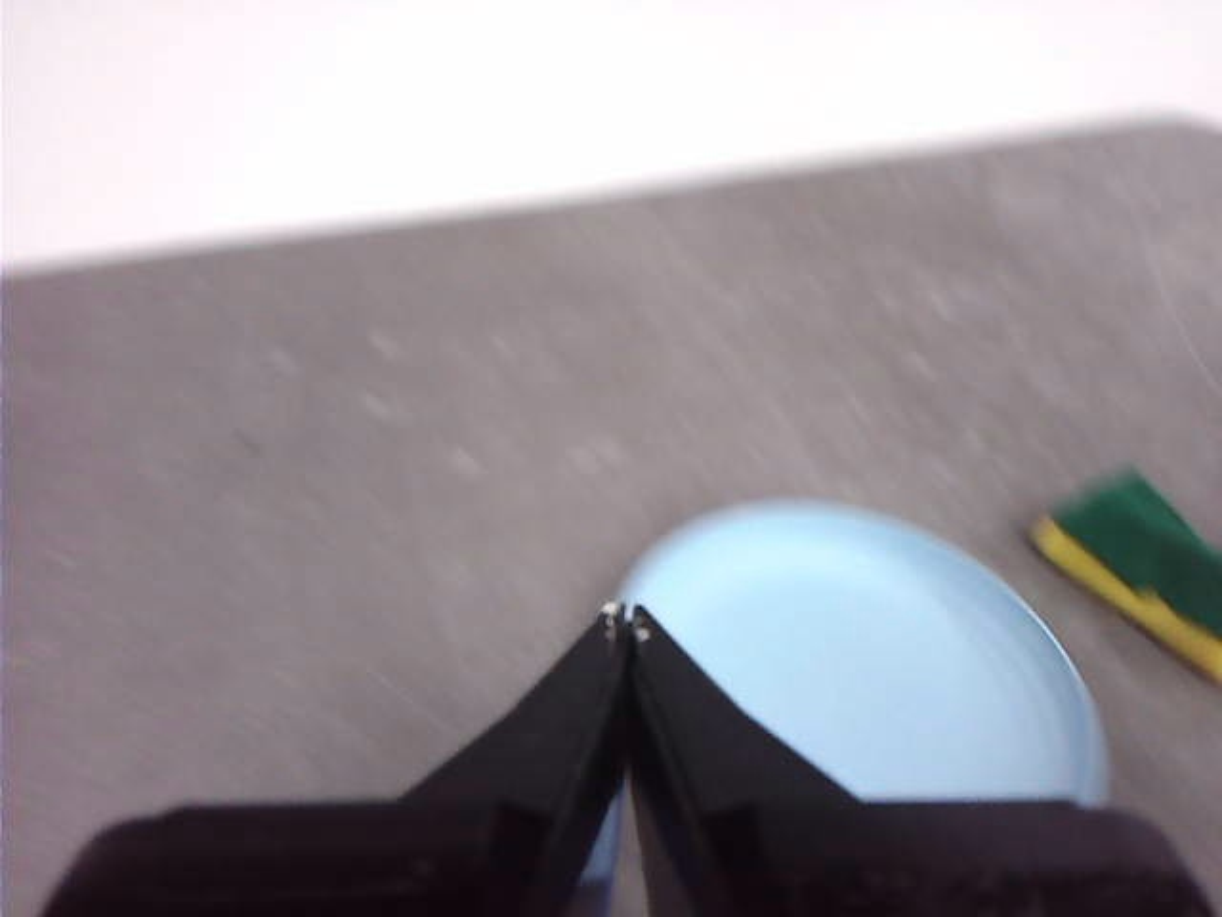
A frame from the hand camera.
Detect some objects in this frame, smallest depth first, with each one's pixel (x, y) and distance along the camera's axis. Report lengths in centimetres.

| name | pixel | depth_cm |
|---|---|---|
| light blue plate | [875, 648] | 40.6 |
| green and yellow sponge | [1119, 539] | 42.5 |

